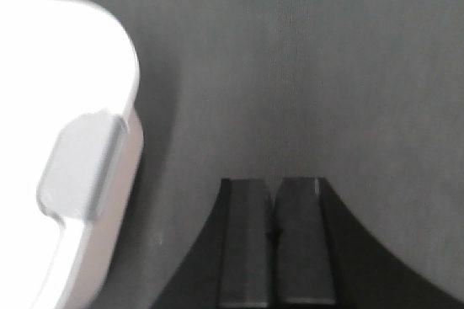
* **width (the grey latch):** 3.6 cm
* **the grey latch maximum length:** 6.4 cm
* **nearer to lens (the grey latch / the lid):** the grey latch
